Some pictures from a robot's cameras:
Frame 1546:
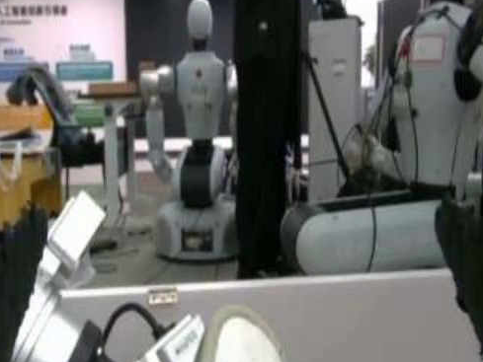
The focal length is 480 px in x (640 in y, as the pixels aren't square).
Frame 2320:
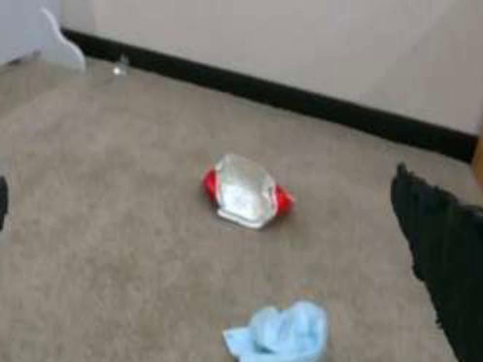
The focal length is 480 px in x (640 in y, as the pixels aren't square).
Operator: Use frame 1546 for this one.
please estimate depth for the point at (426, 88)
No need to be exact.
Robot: 1.4 metres.
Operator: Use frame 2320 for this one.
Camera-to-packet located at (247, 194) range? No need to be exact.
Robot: 0.8 metres.
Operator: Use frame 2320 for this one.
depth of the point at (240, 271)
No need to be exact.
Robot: 0.7 metres.
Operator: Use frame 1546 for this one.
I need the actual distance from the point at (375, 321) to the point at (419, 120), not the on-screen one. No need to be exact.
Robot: 0.7 metres.
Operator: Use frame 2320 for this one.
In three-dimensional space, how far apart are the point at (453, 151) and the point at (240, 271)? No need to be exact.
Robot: 0.8 metres.
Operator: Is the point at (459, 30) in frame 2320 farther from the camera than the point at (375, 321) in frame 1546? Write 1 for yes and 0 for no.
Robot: 1
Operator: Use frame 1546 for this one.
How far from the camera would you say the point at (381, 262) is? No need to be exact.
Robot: 1.4 metres.
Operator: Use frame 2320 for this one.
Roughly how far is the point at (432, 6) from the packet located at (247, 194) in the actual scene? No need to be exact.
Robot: 0.6 metres.
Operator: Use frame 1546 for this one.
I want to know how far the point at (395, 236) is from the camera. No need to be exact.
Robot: 1.4 metres.
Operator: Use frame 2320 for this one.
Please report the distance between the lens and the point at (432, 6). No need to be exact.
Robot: 1.2 metres.
